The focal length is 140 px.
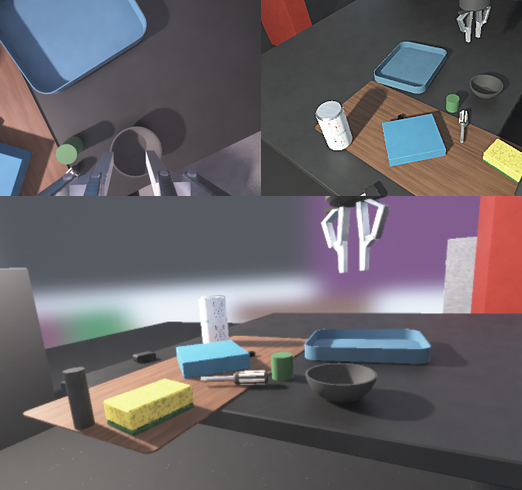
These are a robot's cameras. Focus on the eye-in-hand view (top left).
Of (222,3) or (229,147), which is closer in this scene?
(222,3)

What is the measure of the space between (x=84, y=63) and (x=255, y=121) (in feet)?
1.210

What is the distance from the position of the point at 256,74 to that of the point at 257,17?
0.113m

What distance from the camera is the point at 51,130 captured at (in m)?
0.274

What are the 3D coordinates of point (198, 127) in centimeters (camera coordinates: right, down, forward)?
(13.9, 5.9, 29.3)

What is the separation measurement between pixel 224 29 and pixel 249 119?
0.631 ft

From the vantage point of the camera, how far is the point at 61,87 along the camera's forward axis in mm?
243

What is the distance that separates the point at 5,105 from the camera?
264 mm

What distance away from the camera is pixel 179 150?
0.293 metres

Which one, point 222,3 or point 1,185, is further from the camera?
point 222,3

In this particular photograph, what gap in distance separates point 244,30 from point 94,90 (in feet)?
1.064

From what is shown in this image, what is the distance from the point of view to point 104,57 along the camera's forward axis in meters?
0.267

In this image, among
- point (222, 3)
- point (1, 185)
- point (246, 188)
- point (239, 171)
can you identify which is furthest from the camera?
point (239, 171)

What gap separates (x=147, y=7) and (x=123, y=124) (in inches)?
9.04

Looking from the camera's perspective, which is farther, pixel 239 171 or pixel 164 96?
pixel 239 171

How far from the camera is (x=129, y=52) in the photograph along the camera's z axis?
0.275 meters

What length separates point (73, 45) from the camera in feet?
0.859

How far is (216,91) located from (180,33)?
0.453 feet

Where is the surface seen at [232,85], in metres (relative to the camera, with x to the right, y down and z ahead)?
(0.210, -0.025, 0.292)

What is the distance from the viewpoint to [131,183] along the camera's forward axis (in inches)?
11.46

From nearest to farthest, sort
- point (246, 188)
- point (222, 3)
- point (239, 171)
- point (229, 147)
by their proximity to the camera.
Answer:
point (222, 3) < point (246, 188) < point (239, 171) < point (229, 147)

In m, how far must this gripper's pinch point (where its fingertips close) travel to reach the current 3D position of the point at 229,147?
0.901

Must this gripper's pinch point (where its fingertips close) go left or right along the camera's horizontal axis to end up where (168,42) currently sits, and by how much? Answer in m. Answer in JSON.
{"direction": "right", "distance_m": 0.075}

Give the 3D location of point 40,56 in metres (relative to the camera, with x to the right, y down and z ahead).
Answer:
(-0.164, -0.076, 0.259)

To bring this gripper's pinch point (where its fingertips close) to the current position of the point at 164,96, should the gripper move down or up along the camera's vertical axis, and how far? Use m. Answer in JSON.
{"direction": "up", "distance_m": 0.052}

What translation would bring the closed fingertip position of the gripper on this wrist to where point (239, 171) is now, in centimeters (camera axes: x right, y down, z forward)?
(48.1, 27.5, 50.9)

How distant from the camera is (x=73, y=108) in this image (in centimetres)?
27.4
